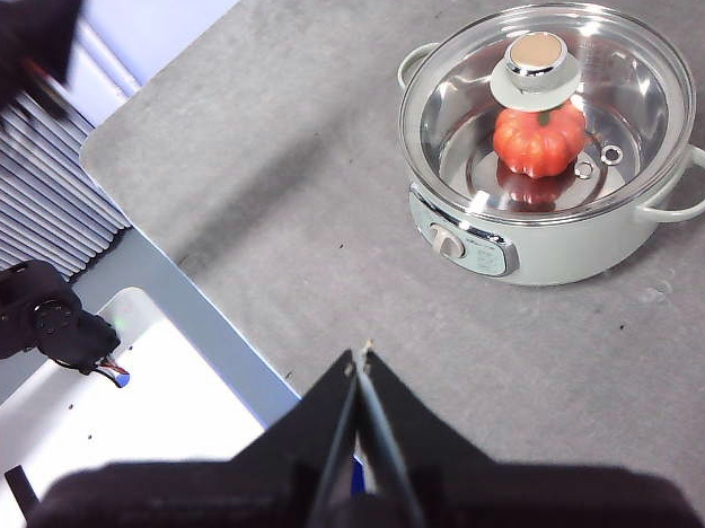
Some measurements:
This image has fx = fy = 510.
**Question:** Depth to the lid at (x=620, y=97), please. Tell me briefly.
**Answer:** Close to 46.3 centimeters.

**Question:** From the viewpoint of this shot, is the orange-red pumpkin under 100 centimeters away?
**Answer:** Yes.

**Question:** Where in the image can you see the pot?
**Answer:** (x=553, y=238)

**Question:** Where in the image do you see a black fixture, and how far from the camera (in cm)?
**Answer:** (x=44, y=317), 49.6 centimeters

